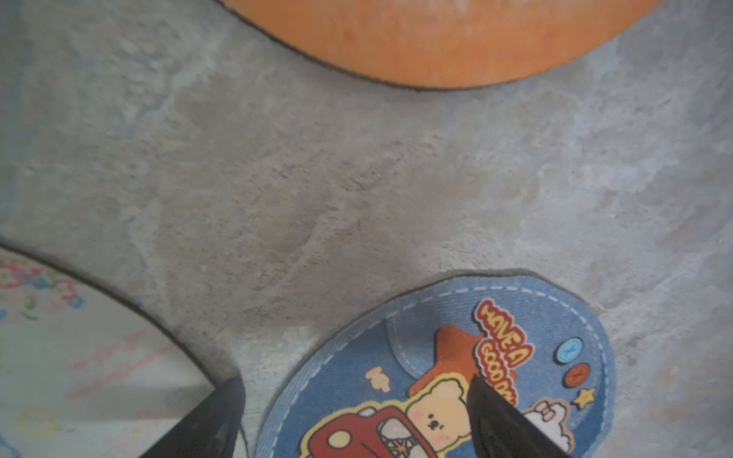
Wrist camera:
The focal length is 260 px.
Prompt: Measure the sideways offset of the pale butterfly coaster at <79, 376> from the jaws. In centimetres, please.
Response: Left by 8.8 centimetres

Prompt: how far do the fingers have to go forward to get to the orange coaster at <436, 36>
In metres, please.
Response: 0.023 metres

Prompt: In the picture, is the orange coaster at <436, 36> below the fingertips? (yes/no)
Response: No

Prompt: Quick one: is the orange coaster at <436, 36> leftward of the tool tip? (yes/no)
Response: No

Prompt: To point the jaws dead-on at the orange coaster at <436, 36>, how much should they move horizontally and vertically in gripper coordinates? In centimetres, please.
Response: Right by 2.1 centimetres, up by 10.2 centimetres

